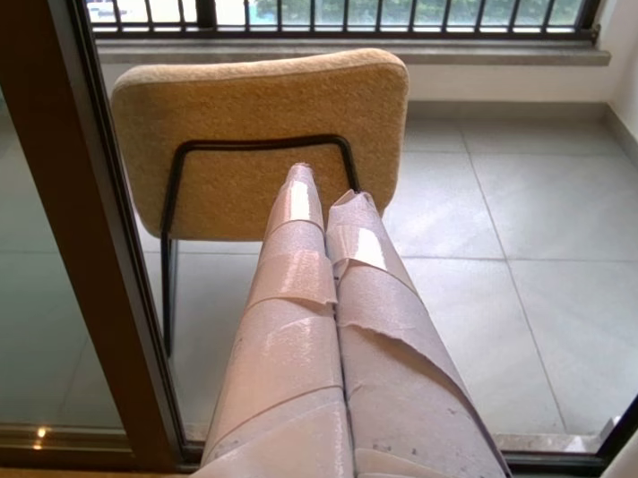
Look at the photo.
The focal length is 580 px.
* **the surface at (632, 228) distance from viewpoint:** 2.036 m
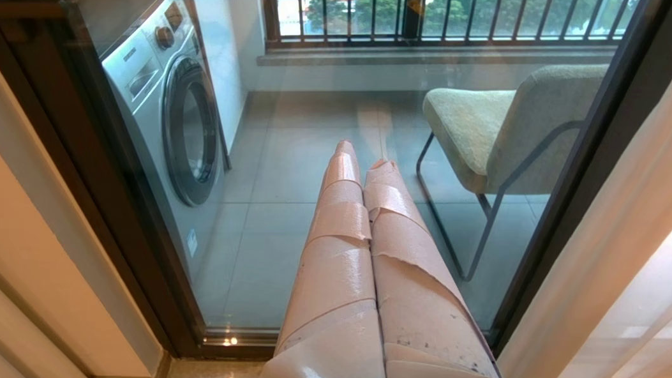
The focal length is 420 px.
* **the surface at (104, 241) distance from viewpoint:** 0.866 m
